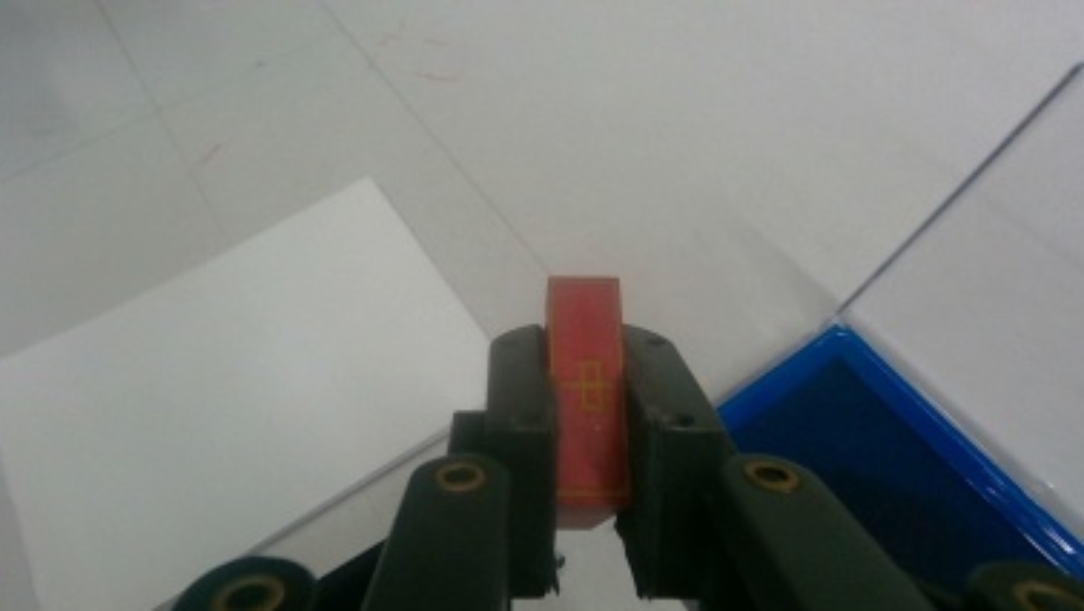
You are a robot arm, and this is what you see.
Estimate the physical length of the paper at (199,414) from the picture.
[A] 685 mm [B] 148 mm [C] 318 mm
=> B
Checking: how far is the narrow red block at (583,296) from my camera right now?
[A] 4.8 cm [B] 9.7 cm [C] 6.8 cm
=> B
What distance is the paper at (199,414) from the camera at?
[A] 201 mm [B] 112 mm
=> A
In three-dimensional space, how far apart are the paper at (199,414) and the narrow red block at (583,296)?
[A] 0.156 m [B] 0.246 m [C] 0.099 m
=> A
